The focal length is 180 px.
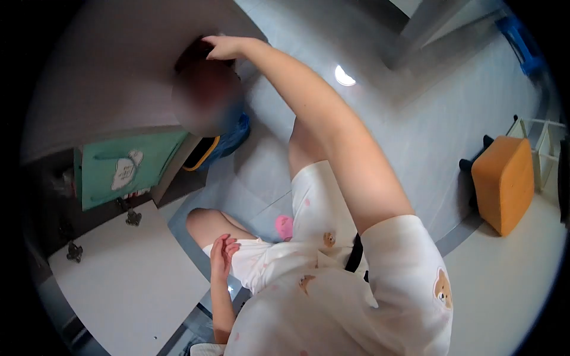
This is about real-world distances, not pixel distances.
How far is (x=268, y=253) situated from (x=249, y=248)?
0.09 meters

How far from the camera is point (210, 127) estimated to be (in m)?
0.36

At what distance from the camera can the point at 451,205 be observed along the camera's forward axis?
1.796ft

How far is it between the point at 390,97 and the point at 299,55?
1.154 feet

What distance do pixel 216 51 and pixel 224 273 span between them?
1.645ft

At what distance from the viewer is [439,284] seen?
97mm

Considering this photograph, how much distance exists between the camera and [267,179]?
0.70 metres

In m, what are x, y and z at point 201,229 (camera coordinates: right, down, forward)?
(-0.301, 0.150, 0.523)

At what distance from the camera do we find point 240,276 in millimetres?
470

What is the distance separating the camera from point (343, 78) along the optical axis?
524 millimetres

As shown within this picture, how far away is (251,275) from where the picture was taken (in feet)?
1.52

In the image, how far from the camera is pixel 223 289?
38.2 cm

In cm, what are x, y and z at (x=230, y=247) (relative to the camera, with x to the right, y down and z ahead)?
(-18.4, 18.5, 47.7)

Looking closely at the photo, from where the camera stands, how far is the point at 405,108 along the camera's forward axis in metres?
0.52

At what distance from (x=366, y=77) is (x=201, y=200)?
2.810 ft

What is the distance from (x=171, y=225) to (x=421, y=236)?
3.317 feet

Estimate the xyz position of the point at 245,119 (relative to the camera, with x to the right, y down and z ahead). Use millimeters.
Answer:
(-166, -214, 576)
